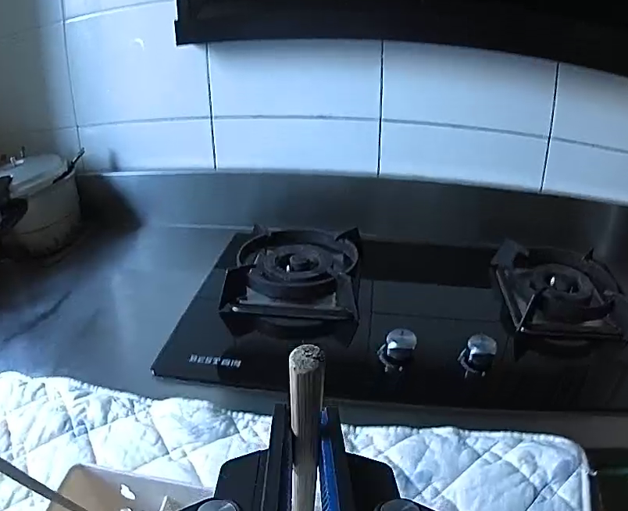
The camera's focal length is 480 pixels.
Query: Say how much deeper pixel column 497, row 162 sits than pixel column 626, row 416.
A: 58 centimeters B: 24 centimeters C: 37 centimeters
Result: C
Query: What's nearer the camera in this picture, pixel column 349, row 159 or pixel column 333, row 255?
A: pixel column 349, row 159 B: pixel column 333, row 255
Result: B
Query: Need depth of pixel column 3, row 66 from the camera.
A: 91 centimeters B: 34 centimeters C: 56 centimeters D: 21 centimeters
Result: A
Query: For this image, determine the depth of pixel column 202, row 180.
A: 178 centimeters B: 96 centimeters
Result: B
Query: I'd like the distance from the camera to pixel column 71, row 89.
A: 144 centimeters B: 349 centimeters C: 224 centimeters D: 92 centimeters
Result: D
